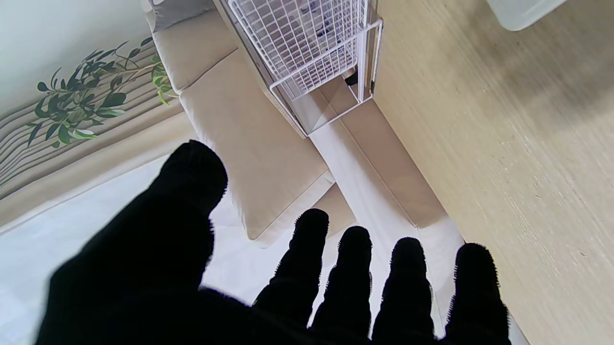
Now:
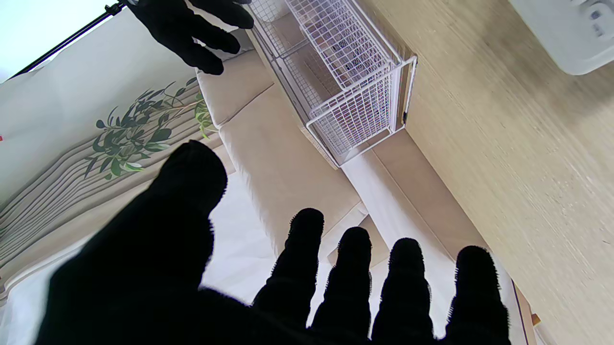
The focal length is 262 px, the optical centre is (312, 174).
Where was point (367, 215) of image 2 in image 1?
[334, 183]
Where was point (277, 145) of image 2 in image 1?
[243, 113]
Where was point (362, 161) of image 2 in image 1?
[330, 130]
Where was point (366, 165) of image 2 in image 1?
[334, 134]
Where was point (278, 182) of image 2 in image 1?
[245, 151]
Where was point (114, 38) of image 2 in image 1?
out of view
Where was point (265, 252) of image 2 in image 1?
[233, 222]
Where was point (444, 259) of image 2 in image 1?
[403, 223]
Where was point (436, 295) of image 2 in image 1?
hidden
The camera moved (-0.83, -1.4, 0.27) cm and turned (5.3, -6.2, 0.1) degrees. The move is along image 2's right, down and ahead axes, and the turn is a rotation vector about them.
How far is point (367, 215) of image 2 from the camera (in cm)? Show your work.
Match in image 1: (334, 183)
Lens distortion: small
Without the rotation = (334, 183) rotated by (-5.3, 6.2, -0.1) degrees = (363, 208)
Parallax in y = 208 - 215 = -7 px, too small to triangulate
Estimated depth ~ 57.4 cm
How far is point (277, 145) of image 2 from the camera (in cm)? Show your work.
Match in image 1: (243, 113)
Lens distortion: small
Without the rotation = (243, 113) rotated by (-5.3, 6.2, -0.1) degrees = (273, 139)
Parallax in y = 139 - 145 = -6 px, too small to triangulate
Estimated depth ~ 62.6 cm
